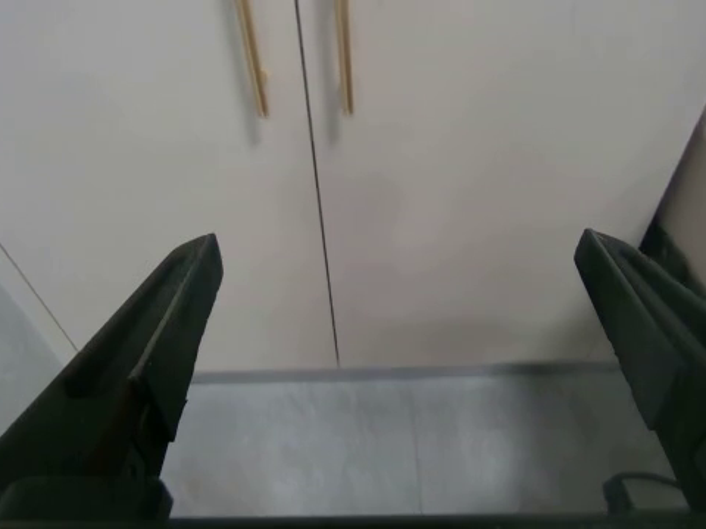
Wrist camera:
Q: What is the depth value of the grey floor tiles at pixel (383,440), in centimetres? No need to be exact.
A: It's about 80 centimetres away.
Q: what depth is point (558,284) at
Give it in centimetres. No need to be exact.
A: 66 centimetres.
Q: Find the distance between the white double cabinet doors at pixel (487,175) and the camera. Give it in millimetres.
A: The depth is 541 millimetres.
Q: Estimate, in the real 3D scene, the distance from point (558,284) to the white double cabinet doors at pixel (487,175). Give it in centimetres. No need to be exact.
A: Estimated: 22 centimetres.
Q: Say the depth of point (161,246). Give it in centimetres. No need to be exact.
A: Approximately 60 centimetres.
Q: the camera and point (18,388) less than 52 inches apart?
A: yes
